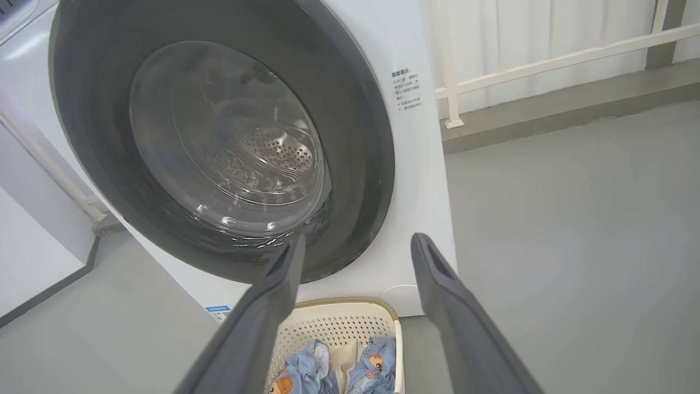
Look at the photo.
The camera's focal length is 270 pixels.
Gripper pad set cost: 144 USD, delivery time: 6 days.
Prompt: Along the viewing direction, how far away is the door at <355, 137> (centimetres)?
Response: Looks like 31.9 centimeters.

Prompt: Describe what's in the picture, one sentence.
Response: Two dark gripper fingers point toward a white front-loading machine with a big round dark door, with a basket of blue printed clothes on the grey floor below.

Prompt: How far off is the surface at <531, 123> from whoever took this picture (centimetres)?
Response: It's about 104.5 centimeters away.

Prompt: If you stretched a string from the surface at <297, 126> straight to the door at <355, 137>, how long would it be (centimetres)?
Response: 11.1 centimeters or so.

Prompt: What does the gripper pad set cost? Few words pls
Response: 144 USD

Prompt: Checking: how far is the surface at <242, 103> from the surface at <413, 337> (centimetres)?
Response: Around 53.8 centimeters.

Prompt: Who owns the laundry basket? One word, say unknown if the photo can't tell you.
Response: Unknown

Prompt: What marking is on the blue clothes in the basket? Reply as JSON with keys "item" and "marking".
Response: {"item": "blue clothes", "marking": "orange cartoon-like prints"}

